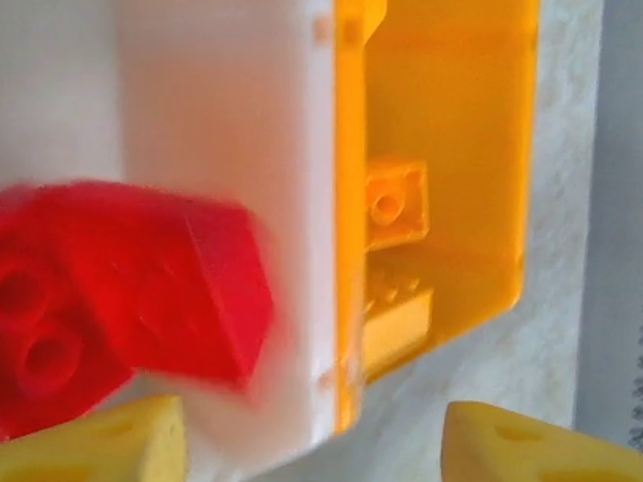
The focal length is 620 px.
Q1. So how far away from us is the surface at (48, 411) in this picture?
A1. Roughly 13.2cm.

Q2. So how far away from us is the surface at (89, 222) in this picture?
A2. Roughly 12.5cm.

Q3. So how far away from us is the surface at (71, 322) in this picture?
A3. Roughly 13.3cm.

Q4. So how far away from us is the surface at (429, 229) in this picture?
A4. Roughly 26.6cm.

Q5. So how far away from us is the surface at (144, 441) in this picture?
A5. Roughly 7.6cm.

Q6. So how far away from us is the surface at (191, 400) in this picture?
A6. Roughly 19.8cm.

Q7. Estimate depth: the surface at (52, 30).
A7. 16.7cm.

